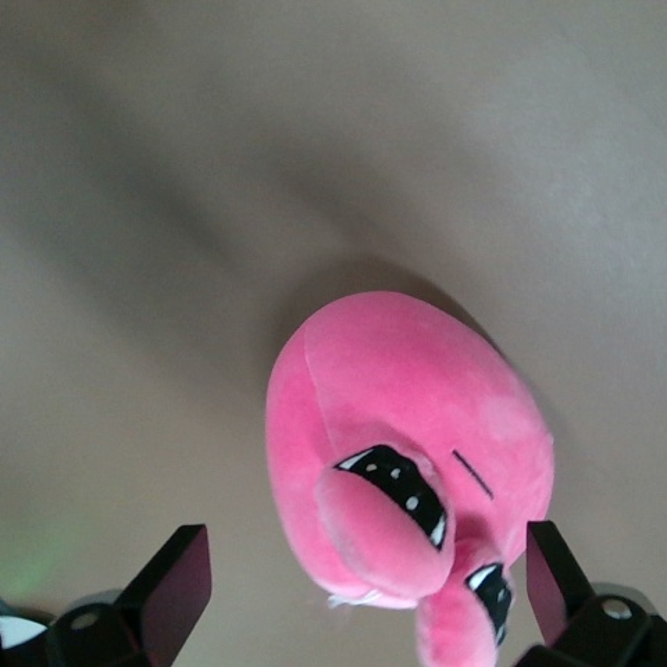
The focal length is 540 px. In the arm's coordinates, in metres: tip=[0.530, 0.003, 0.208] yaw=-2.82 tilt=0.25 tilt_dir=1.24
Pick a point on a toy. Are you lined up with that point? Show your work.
Toy: pixel (410, 459)
Going straight down, the gripper lands at: (407, 407)
Error right in the image ≈ 0.003 m
Error up in the image ≈ -0.015 m
Image right, in the arm's axes = (cos(yaw), sin(yaw)) = (cos(-2.82), sin(-2.82)) = (-0.949, -0.316)
Image up, in the arm's axes = (-sin(yaw), cos(yaw)) = (0.316, -0.949)
Move = error right * image right + error up * image up = 0.003 * (-0.949, -0.316) + (-0.015) * (0.316, -0.949) = (-0.008, 0.013) m
Target = tip + move = (0.530, 0.003) + (-0.008, 0.013) = (0.522, 0.016) m
Distance to move = sqrt((-0.008)^2 + 0.013^2) = 0.015 m
Lined up (within 0.02 m)? 0.015 < 0.02, so yes
